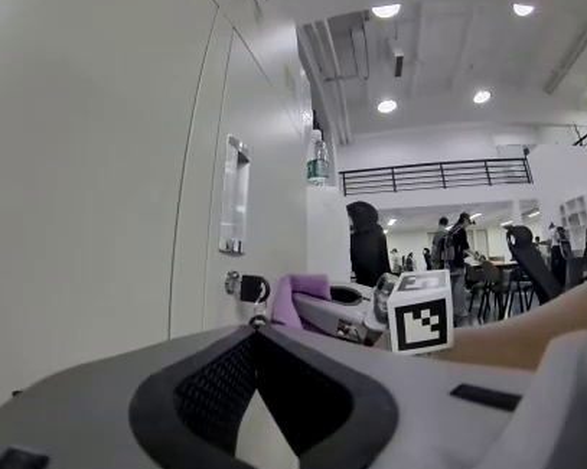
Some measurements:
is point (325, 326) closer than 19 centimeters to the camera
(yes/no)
no
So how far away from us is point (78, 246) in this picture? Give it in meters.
Point (78, 246) sits about 0.066 meters away.
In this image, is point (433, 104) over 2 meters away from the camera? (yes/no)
yes
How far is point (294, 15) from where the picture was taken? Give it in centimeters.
It's 104.4 centimeters away.
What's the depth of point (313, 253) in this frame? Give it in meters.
About 0.458 meters from the camera.
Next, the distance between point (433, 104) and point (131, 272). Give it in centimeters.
Somewhere around 613.7 centimeters.
